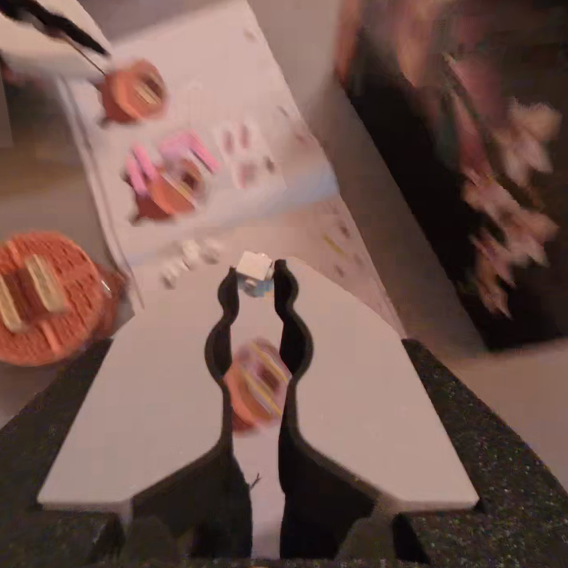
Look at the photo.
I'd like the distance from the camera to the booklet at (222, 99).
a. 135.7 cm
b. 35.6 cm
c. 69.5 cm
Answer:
b
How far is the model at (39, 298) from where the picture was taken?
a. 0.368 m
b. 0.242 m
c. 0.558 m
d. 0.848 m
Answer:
b
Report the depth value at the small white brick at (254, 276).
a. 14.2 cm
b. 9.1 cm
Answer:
a
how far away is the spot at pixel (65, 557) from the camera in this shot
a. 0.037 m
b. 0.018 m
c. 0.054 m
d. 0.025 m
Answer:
c
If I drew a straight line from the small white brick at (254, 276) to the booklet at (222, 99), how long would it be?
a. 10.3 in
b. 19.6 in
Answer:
a
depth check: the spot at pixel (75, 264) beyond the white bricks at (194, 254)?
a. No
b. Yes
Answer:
a
